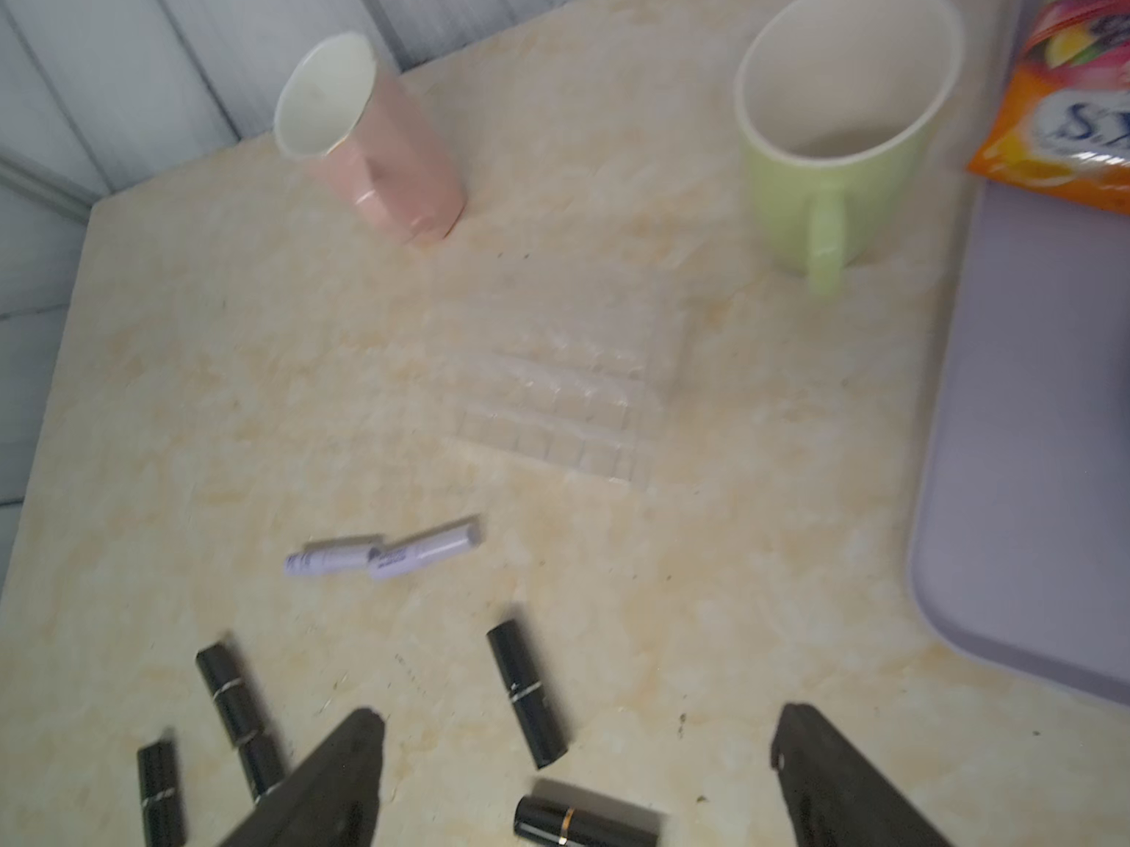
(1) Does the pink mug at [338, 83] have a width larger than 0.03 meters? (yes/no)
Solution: yes
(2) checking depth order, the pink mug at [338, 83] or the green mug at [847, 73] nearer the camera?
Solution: the green mug
